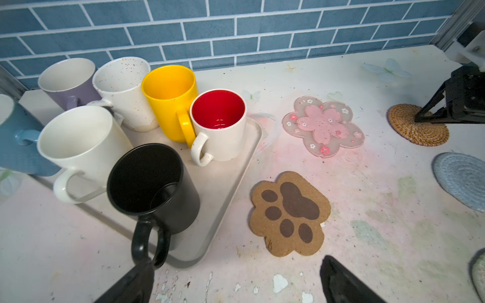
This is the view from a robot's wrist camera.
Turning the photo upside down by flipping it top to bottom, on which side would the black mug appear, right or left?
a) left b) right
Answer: a)
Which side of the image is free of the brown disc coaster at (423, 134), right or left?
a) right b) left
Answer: b)
